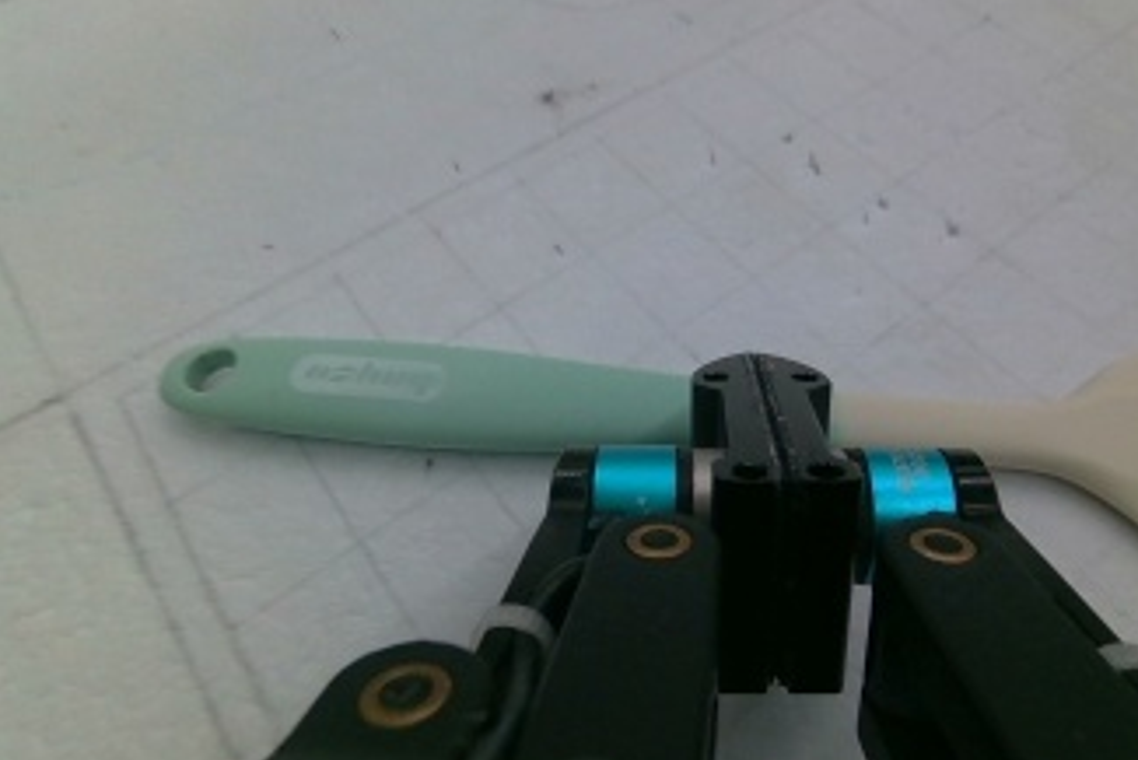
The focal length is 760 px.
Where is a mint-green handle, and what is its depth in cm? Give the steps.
Pixel: (365, 394)
Edge pixels: (422, 447), (429, 349)
Apparent size = √((429 - 422)² + (447 - 349)²) = 98 px
True size ≈ 1.6 cm
Depth = focal length · true size / apparent size = 760 · 1.6 / 98 = 12.4 cm
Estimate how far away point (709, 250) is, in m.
0.143
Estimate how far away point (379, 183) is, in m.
0.151
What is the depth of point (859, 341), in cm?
13.3
